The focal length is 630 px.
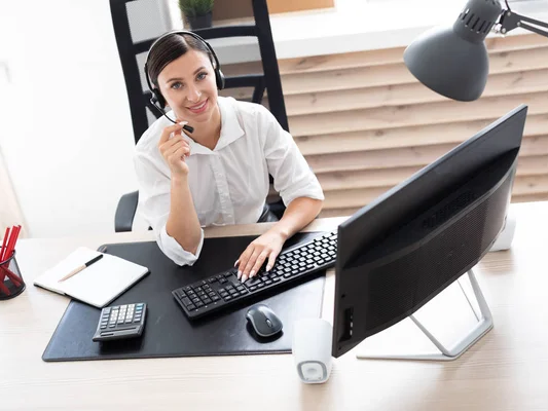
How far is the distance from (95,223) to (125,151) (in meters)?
0.39

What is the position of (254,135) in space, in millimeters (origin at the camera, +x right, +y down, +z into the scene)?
(-52, -187, 1679)

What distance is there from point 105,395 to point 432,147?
1.78 metres

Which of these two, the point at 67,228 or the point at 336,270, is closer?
the point at 336,270

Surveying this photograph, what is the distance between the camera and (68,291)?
1424 millimetres

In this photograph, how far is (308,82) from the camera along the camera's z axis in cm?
241

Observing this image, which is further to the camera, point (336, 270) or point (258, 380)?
point (258, 380)

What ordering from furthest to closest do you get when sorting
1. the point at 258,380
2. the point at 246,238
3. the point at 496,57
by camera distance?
1. the point at 496,57
2. the point at 246,238
3. the point at 258,380

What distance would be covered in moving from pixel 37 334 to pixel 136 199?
1.90 feet

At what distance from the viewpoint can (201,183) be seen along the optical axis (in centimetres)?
168

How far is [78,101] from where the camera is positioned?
8.18 ft

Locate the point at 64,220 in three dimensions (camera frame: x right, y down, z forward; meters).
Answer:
(-0.92, 0.07, 2.77)

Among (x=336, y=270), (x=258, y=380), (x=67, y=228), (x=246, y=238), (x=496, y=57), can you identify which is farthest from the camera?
(x=67, y=228)

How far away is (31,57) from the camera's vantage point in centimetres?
243

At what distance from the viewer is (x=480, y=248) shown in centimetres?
115

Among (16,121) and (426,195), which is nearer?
(426,195)

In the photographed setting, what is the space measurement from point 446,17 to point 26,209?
190cm

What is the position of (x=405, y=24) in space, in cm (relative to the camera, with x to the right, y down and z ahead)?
(48, -66, 232)

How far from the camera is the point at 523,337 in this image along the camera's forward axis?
3.72ft

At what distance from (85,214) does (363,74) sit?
1313mm

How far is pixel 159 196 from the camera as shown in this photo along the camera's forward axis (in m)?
1.59

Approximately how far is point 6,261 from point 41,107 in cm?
125

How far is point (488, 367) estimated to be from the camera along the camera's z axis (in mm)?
1082
